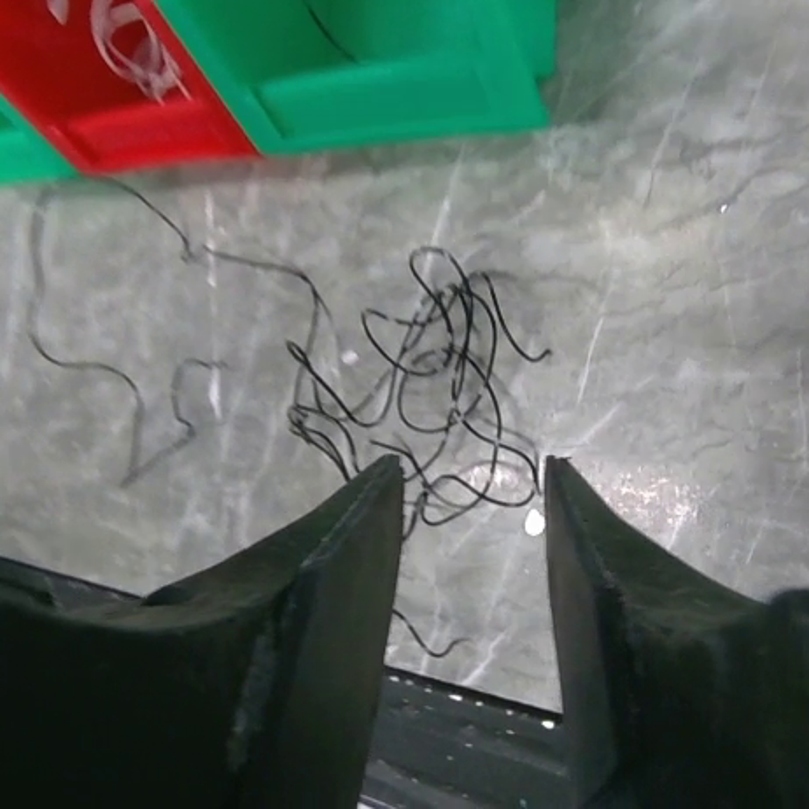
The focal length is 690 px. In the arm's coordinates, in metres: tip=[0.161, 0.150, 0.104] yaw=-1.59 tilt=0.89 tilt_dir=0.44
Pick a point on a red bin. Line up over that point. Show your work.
Red bin: pixel (76, 46)
Where the gripper would land: (629, 410)
Offset right in the image ≈ -0.245 m
Offset up in the image ≈ 0.152 m
Image right, in the arm's axes = (cos(yaw), sin(yaw)) = (cos(-1.59), sin(-1.59)) = (-0.019, -1.000)
Image up, in the arm's axes = (-sin(yaw), cos(yaw)) = (1.000, -0.019)
Move = offset right × image right + offset up × image up = -0.245 × (-0.019, -1.000) + 0.152 × (1.000, -0.019) = (0.157, 0.242) m
Target = tip + move = (0.161, 0.150) + (0.157, 0.242) = (0.318, 0.392) m
Distance to move = √(0.157² + 0.242²) = 0.288 m
Lined up to begin with (within 0.02 m)? 0.288 ≥ 0.02, so no
